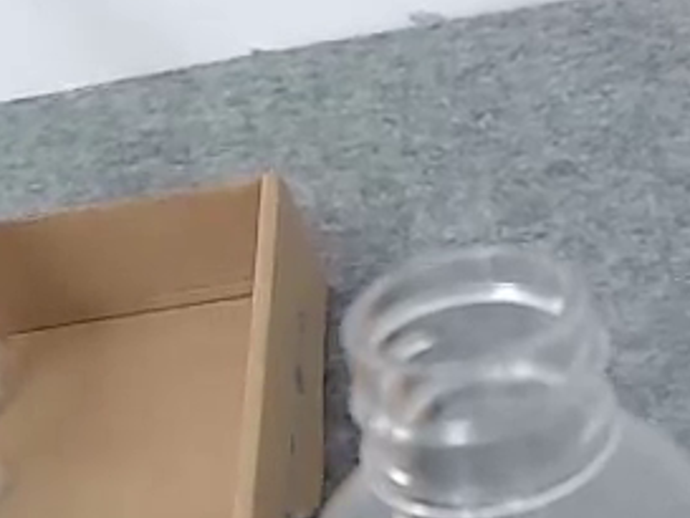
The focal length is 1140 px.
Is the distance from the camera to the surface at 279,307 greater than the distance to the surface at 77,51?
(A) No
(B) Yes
A
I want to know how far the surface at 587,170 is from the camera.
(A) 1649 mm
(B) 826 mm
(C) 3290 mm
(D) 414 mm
D
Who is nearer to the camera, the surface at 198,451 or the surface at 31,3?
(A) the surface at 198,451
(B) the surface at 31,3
A
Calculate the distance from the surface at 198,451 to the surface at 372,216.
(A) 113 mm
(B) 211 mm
A
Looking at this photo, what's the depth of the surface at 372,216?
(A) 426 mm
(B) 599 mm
A
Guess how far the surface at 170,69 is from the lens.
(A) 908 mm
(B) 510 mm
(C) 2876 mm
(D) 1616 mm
B
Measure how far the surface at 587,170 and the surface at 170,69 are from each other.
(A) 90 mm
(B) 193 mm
B
